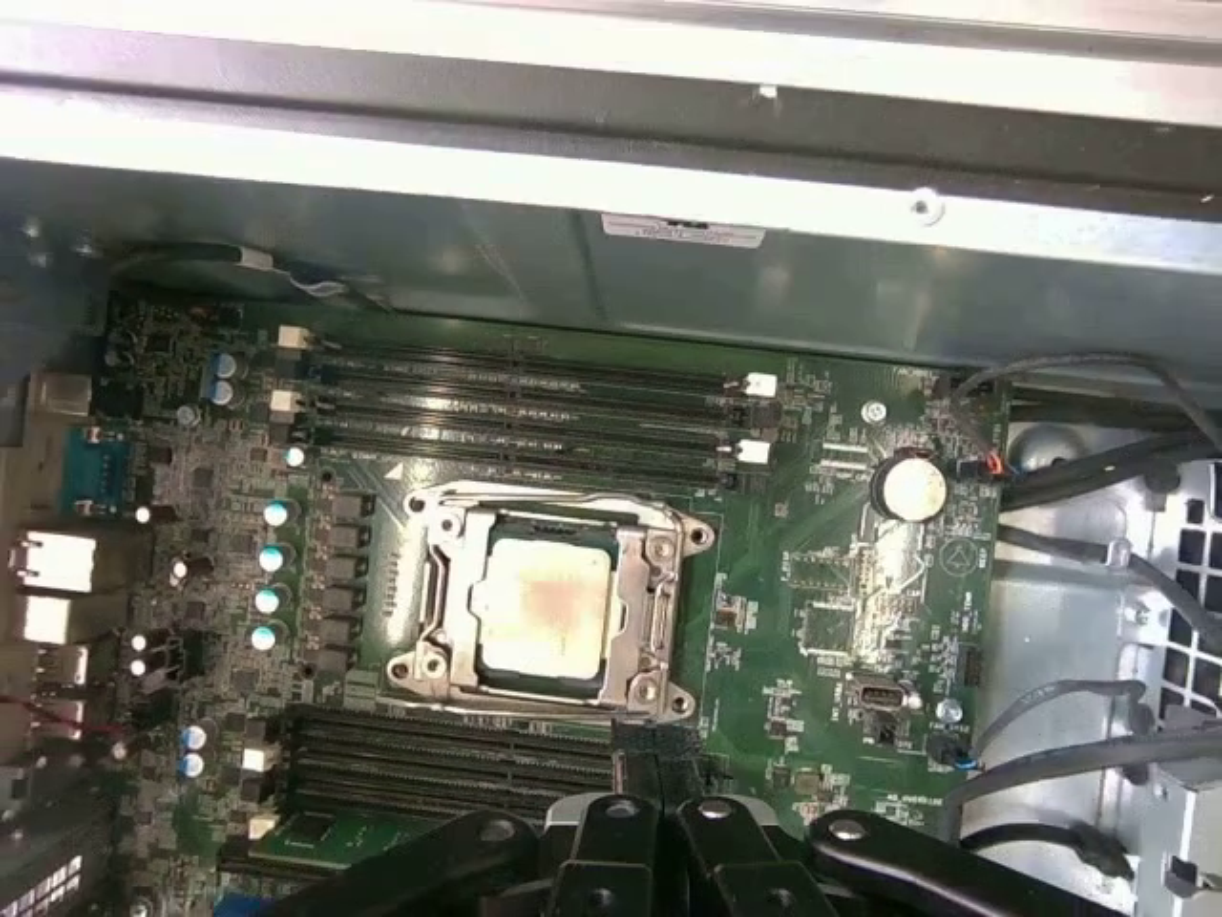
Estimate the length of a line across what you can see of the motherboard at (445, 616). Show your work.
True size: about 28.8 cm
Endpoints: (131, 607), (980, 632)
Size in the image = sqrt((980 - 131)^2 + (632 - 607)^2) = 849 px
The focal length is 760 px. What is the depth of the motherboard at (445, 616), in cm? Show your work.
Distance = focal length * true size / size in the image = 760 * 28.8 / 849 = 25.8 cm
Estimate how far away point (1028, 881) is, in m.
0.095
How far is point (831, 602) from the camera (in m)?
0.250
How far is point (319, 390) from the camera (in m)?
0.251
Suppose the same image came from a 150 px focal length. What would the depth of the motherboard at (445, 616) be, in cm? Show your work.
Distance = focal length * true size / size in the image = 150 * 28.8 / 849 = 5.1 cm
